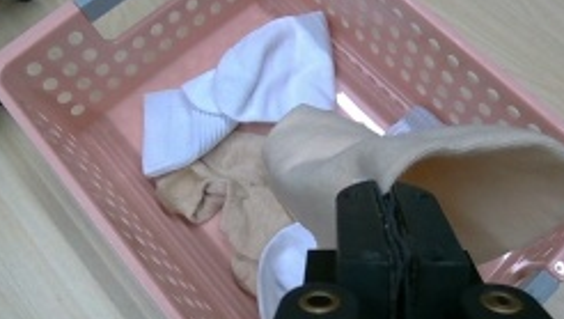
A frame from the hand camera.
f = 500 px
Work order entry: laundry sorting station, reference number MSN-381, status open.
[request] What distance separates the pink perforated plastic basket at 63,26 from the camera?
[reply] 12.2 inches
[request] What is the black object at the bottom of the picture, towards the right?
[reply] A gripper
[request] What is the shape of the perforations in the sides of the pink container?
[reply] Round
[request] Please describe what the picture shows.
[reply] A black gripper holds a piece of beige fabric over a pink perforated plastic basket containing white and beige fabric items.
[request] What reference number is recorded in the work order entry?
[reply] MSN-381
